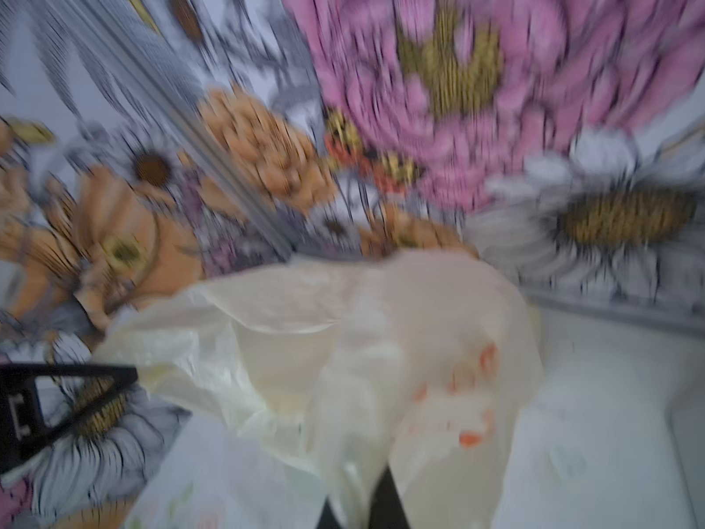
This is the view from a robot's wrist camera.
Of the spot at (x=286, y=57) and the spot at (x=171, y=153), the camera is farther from the spot at (x=171, y=153).
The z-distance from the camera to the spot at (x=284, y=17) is 33 centimetres.
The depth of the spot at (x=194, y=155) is 59 centimetres.
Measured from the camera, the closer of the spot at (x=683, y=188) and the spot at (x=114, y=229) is the spot at (x=683, y=188).
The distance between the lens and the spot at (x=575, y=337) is 37 centimetres.
